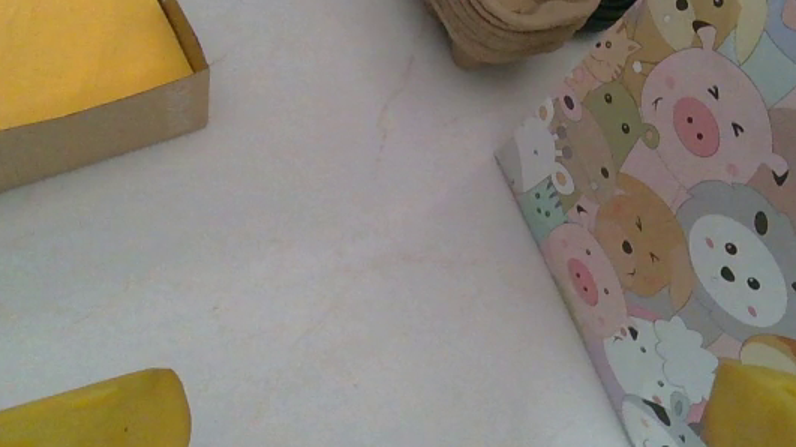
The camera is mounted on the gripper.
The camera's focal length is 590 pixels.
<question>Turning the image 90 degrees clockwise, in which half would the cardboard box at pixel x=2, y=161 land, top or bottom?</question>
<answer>top</answer>
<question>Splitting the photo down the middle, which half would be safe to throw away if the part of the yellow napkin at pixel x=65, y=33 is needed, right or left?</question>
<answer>right</answer>
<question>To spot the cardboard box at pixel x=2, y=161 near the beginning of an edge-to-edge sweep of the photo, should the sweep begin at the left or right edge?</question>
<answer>left</answer>
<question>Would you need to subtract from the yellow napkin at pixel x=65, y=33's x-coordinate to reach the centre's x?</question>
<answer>no</answer>
